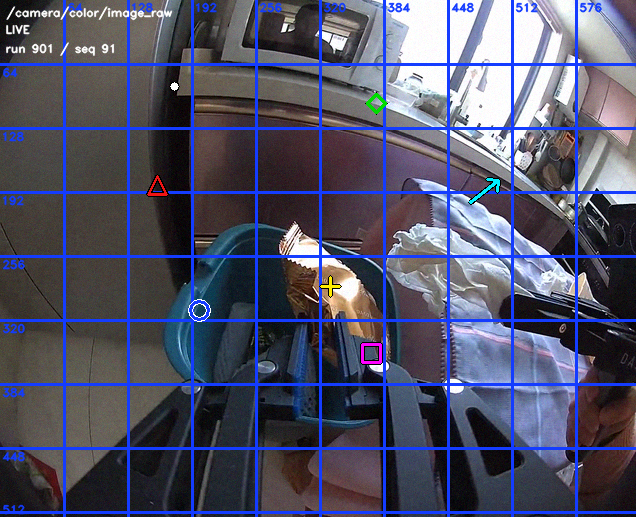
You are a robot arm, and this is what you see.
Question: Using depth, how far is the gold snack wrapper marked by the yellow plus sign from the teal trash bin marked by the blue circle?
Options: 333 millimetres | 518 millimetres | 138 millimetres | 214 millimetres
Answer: 138 millimetres

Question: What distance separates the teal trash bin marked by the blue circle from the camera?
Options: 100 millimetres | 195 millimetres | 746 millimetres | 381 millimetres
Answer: 195 millimetres

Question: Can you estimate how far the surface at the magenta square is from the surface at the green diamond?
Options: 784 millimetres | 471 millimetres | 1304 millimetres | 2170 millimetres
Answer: 471 millimetres

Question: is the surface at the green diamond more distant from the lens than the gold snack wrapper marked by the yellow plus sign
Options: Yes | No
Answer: Yes

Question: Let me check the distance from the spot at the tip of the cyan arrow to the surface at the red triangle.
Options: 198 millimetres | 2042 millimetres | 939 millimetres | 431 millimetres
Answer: 939 millimetres

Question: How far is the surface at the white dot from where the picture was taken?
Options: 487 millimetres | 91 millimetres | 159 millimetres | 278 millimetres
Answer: 278 millimetres

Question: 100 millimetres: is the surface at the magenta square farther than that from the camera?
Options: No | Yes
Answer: No

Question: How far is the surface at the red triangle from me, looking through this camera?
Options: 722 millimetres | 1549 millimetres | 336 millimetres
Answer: 336 millimetres

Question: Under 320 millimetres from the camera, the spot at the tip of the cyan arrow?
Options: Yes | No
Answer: No

